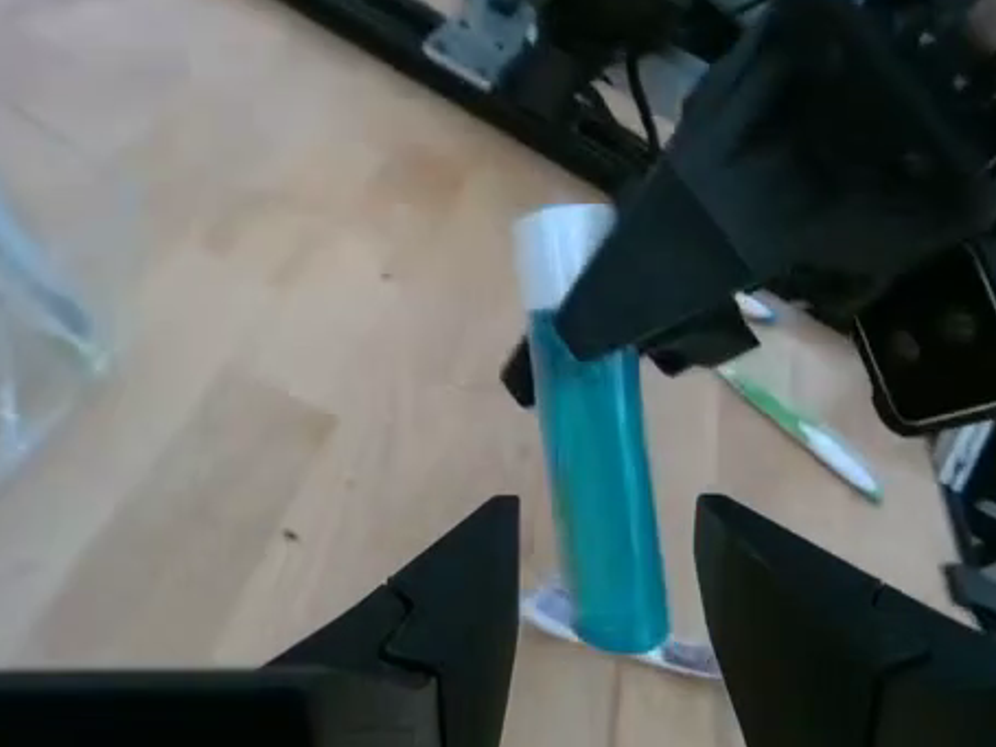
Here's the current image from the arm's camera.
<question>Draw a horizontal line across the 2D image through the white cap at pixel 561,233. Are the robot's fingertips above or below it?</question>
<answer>below</answer>
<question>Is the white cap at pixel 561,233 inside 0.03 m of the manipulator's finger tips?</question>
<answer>no</answer>
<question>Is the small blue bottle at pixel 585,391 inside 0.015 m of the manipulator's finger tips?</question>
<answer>no</answer>
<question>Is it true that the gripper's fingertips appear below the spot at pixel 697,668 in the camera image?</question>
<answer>no</answer>
